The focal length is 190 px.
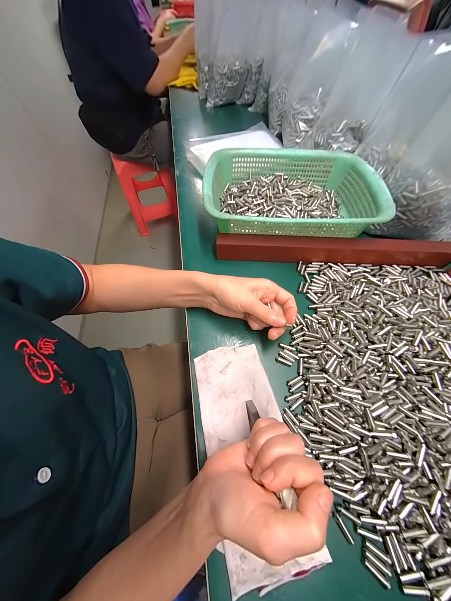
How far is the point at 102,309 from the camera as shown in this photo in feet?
1.00

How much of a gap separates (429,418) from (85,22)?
4.175 feet

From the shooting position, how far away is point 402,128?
1.141 feet

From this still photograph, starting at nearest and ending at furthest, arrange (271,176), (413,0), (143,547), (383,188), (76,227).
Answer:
(143,547), (383,188), (271,176), (413,0), (76,227)

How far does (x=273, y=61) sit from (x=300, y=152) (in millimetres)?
381

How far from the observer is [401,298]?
280 millimetres

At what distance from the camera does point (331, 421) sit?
20.6cm

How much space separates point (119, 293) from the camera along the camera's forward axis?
0.942 feet

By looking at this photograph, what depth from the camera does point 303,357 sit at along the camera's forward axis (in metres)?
0.26

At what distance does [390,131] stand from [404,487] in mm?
532

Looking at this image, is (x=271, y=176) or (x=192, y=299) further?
(x=271, y=176)

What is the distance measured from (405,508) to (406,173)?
1.421ft

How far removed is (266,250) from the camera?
1.053ft

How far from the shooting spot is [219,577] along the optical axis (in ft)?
1.52

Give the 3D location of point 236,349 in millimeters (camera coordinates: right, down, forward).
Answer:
(15, 65, 260)

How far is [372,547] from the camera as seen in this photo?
0.17m

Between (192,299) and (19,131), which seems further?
(19,131)

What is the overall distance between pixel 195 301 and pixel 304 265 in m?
0.20

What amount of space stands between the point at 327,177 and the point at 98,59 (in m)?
0.96

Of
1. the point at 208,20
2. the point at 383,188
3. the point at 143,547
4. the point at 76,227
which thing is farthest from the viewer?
the point at 76,227

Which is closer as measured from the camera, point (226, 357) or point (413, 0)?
point (226, 357)

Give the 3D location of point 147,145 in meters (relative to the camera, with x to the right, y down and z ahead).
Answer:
(-0.395, -0.786, 0.985)

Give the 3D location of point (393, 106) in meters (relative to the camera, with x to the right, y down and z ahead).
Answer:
(0.285, -0.329, 0.331)
